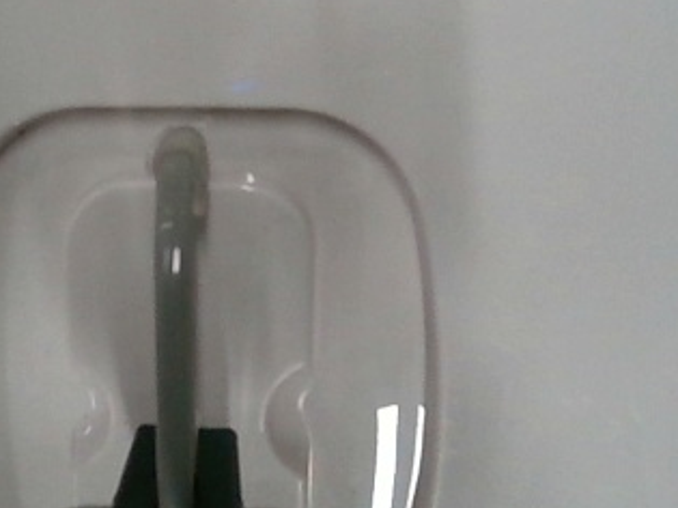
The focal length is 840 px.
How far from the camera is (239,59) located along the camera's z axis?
153mm

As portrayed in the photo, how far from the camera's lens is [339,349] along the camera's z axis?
17.2 cm

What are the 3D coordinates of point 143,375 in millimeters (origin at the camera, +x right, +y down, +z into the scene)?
(-40, 24, 167)

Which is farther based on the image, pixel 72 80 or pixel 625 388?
pixel 625 388

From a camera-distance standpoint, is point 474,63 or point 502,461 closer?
point 474,63

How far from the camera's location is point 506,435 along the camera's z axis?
0.179 m

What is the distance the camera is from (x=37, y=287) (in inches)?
6.38

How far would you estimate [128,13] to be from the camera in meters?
0.149

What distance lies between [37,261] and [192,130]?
4.1 cm

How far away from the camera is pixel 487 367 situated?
0.573 ft

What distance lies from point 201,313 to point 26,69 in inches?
2.28

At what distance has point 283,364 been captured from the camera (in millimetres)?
172

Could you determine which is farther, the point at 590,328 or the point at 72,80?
the point at 590,328

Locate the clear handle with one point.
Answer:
(173,289)

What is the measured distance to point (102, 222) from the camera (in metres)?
0.159

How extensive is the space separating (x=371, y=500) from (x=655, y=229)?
0.079 m

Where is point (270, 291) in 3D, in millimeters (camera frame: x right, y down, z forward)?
(-14, 7, 167)

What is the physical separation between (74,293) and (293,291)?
0.143 feet
